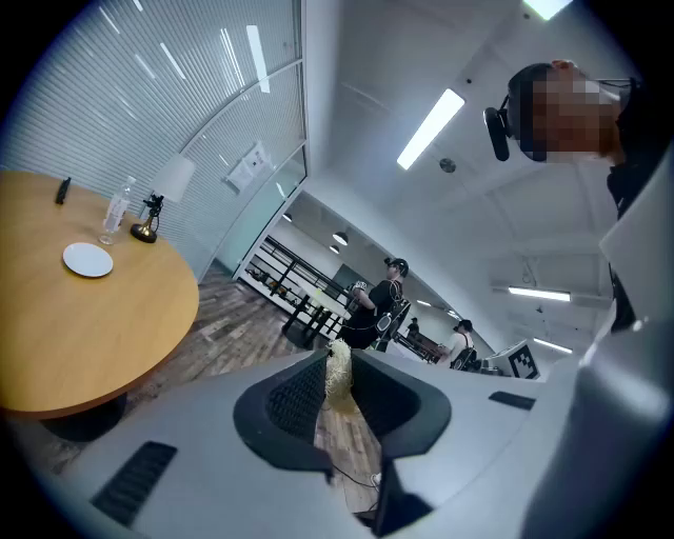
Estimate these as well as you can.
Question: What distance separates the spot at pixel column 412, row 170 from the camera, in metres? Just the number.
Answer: 2.19

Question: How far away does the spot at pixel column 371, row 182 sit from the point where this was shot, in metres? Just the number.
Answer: 2.83

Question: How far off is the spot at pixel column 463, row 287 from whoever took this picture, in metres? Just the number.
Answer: 3.22

